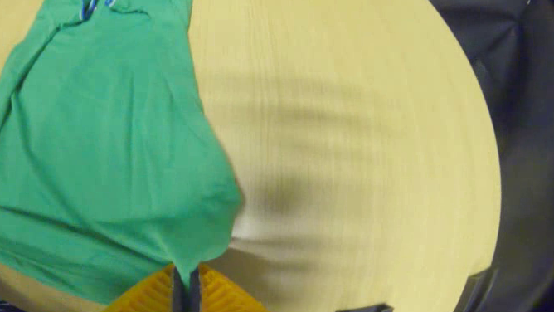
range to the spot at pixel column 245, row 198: 21.1 centimeters
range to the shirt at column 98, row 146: 19.9 centimeters
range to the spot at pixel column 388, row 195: 22.9 centimeters
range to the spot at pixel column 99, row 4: 24.7 centimeters
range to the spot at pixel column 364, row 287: 20.6 centimeters
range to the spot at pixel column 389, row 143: 24.2 centimeters
